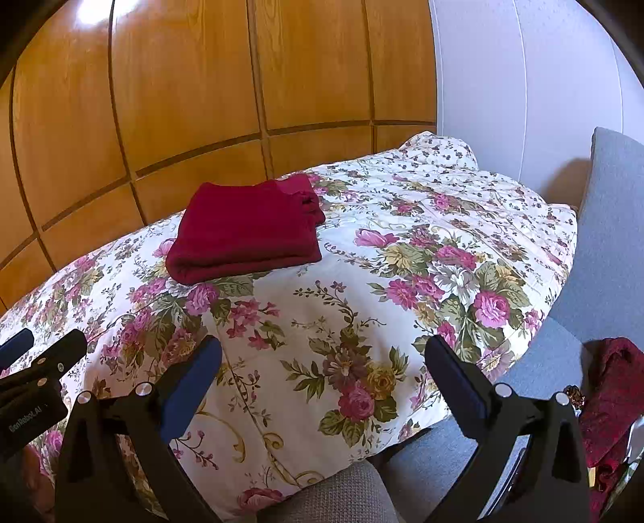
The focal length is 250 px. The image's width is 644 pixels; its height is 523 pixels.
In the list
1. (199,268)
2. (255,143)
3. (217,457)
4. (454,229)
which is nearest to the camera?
(217,457)

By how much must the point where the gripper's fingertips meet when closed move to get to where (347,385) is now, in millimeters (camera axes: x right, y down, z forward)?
(22, 66, 72)

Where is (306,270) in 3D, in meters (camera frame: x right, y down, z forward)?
(-0.019, 0.001, 0.309)

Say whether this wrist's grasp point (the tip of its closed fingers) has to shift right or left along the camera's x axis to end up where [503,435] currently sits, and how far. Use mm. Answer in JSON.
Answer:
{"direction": "right", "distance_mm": 50}

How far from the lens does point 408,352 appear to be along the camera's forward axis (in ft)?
0.725

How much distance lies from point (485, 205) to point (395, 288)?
36.8 centimetres

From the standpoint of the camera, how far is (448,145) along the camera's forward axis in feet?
2.318

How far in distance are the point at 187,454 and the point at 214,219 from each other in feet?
1.007

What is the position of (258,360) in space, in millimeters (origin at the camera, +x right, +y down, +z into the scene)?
(-58, 83, 212)

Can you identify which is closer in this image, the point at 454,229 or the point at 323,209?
the point at 454,229

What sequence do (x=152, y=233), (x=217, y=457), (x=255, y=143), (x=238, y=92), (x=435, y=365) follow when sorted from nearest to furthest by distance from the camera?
1. (x=435, y=365)
2. (x=217, y=457)
3. (x=152, y=233)
4. (x=238, y=92)
5. (x=255, y=143)

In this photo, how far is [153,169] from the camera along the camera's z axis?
0.496m

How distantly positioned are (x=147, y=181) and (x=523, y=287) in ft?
2.678

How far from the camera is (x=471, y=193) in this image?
1.671ft

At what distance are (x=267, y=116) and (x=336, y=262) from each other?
519 mm

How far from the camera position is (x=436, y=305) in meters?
0.254

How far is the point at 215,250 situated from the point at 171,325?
0.349 ft

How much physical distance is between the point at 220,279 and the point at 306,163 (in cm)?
54.0

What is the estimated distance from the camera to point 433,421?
8.23 inches

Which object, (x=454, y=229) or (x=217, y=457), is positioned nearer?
(x=217, y=457)

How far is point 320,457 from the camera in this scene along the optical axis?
0.166m

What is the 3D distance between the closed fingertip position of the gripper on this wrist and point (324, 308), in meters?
0.127

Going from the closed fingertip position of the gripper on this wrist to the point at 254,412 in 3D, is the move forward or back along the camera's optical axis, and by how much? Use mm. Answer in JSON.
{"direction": "forward", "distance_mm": 50}

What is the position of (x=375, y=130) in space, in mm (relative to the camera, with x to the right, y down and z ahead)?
(189, -490, 762)

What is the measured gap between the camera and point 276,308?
0.852 ft

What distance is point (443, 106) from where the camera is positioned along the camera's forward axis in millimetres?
798

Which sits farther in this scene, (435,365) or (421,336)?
(421,336)
